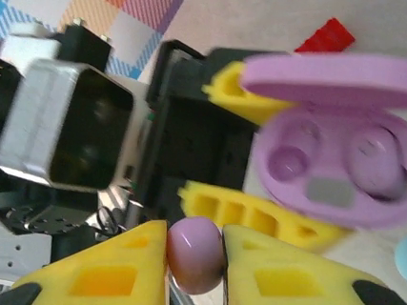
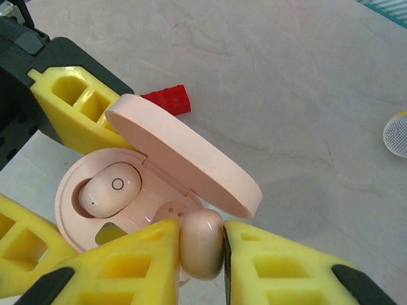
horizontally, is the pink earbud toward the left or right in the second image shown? left
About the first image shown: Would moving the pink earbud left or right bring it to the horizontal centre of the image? left
